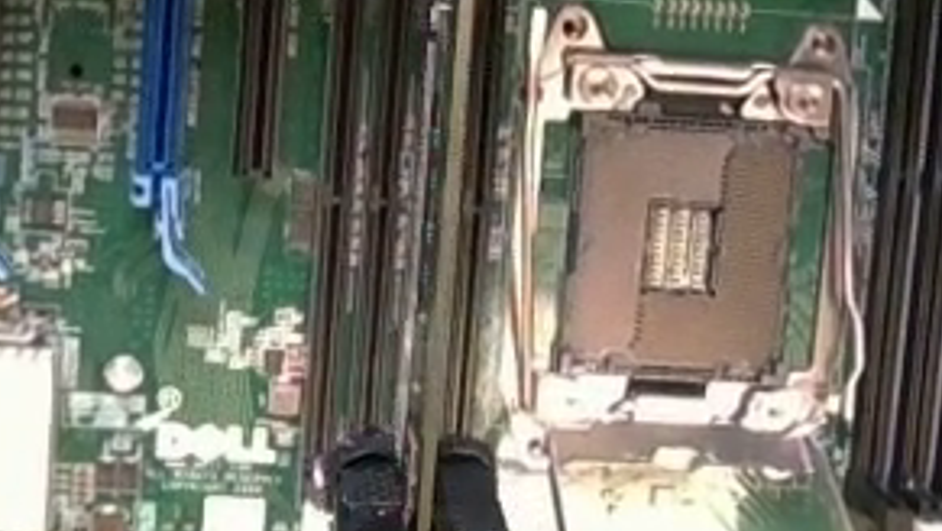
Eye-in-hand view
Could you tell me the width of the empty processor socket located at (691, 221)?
Looks like 48 mm.
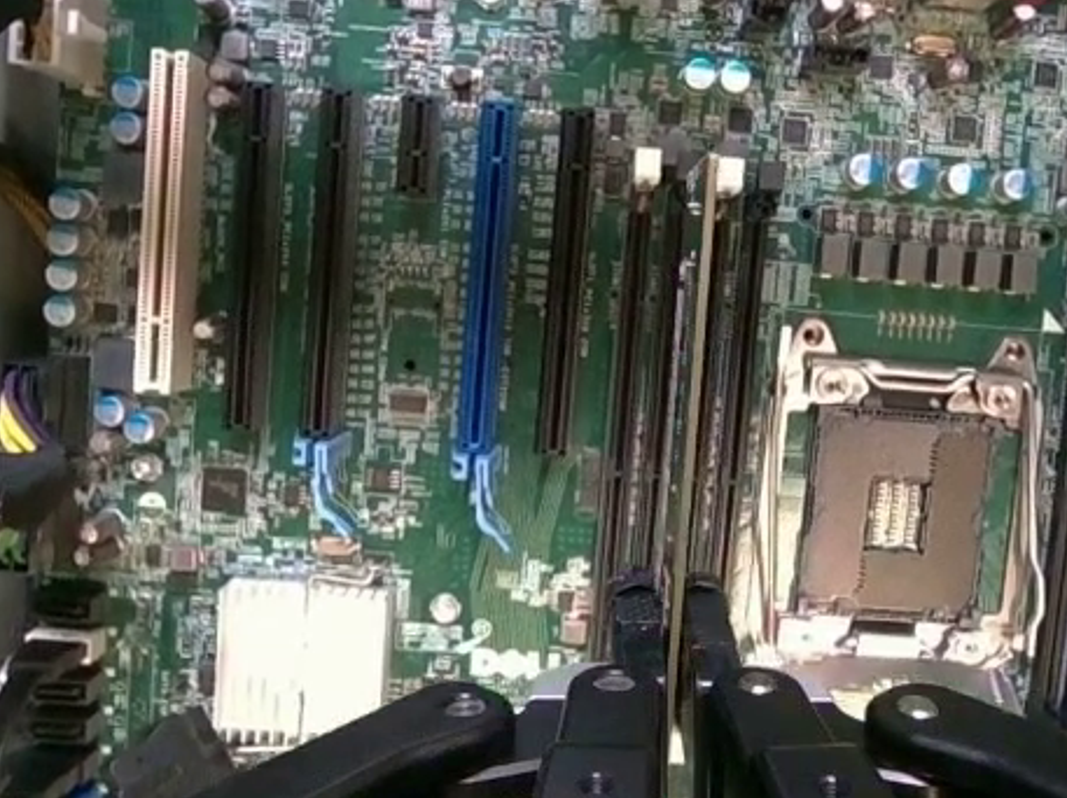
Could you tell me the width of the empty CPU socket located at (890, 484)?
Looks like 48 mm.
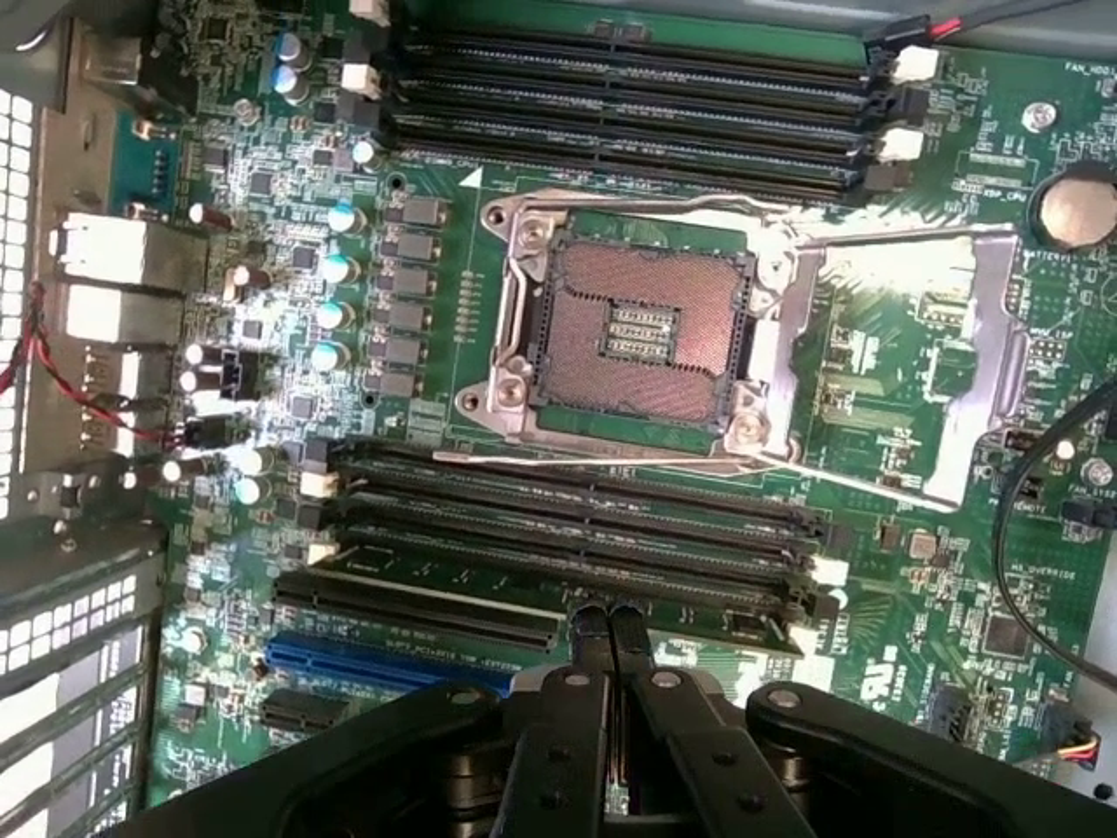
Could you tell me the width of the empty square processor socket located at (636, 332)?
Looks like 60 mm.
